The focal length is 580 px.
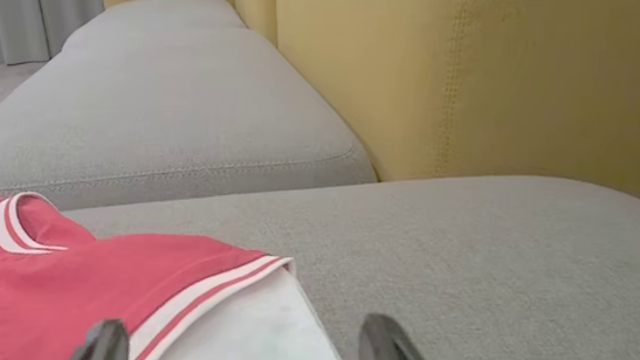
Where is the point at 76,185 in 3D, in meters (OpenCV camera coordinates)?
(-0.276, 0.003, 0.638)

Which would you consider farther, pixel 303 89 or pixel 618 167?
pixel 303 89

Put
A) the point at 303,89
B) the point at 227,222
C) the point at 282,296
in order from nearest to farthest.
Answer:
the point at 282,296 < the point at 227,222 < the point at 303,89

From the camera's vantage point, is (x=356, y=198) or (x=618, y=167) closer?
(x=356, y=198)

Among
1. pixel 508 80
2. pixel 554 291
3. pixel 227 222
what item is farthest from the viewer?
pixel 508 80

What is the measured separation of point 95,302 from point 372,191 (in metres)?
0.28

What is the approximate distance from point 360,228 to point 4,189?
17.54 inches

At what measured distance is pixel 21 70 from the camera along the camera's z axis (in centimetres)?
329.1

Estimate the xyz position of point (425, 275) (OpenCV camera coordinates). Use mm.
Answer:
(60, 55, 340)

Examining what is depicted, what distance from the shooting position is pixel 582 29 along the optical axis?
2.028ft

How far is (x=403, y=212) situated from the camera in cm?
43.0

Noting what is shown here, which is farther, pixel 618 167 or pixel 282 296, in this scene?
pixel 618 167

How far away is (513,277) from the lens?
342 mm

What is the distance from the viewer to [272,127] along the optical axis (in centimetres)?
74.2

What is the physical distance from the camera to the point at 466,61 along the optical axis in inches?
24.61

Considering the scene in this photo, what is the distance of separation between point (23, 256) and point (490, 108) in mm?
495

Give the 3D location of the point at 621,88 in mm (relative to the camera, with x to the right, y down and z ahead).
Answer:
(299, -87, 648)

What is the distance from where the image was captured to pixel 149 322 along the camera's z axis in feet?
0.71

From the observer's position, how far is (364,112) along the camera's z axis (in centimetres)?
83.0

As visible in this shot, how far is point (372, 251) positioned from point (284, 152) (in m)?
0.35

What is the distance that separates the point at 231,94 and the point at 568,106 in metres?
0.44

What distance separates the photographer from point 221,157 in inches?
26.75

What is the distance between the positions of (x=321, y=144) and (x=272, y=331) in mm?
512
